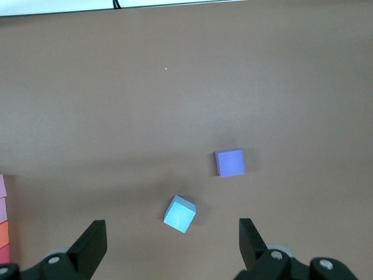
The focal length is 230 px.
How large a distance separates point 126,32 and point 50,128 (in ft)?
1.06

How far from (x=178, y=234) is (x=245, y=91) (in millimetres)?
423

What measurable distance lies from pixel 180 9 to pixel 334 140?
1.771 feet

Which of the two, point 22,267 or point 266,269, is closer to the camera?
point 266,269

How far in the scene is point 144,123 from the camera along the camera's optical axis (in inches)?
23.58

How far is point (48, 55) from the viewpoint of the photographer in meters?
0.59

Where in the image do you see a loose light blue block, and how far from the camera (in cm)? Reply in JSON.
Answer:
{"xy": [179, 214], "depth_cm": 55.2}

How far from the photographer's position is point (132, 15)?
0.59 metres

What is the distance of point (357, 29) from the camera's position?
0.59 metres

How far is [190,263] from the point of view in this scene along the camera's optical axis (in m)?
0.62

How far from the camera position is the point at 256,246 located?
11.5 centimetres

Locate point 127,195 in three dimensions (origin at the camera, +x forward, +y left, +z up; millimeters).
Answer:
(607, 163, -146)

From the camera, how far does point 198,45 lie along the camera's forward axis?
1.938ft

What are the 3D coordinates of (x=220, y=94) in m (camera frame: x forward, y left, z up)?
(0.597, -0.086, 0.123)

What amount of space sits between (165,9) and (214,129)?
1.121ft

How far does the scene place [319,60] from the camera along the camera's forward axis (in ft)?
1.95

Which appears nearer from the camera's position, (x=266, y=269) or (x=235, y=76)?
(x=266, y=269)
